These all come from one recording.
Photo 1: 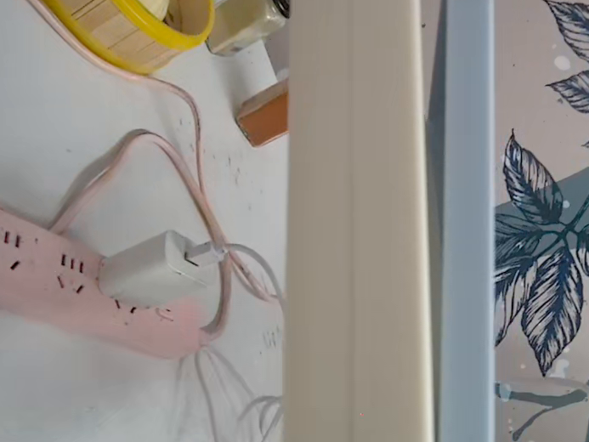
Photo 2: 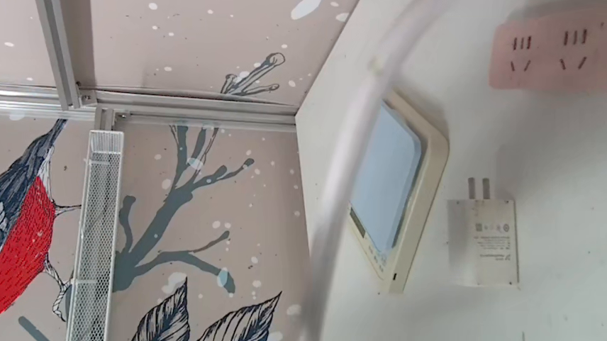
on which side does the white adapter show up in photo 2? Right.
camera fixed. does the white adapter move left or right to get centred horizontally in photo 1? Right.
